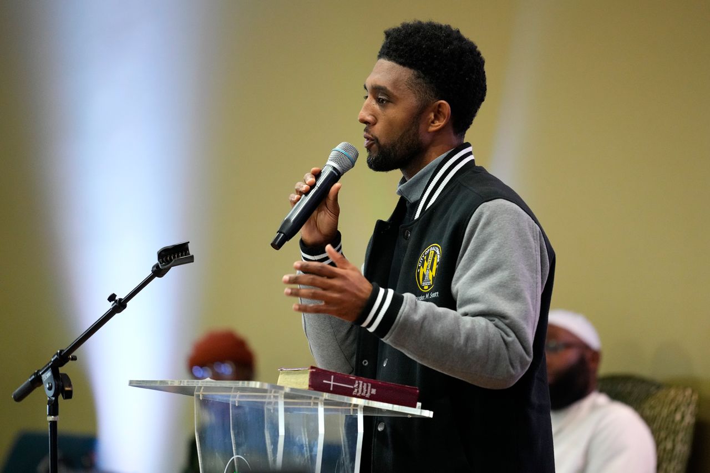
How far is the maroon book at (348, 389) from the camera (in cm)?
605.9
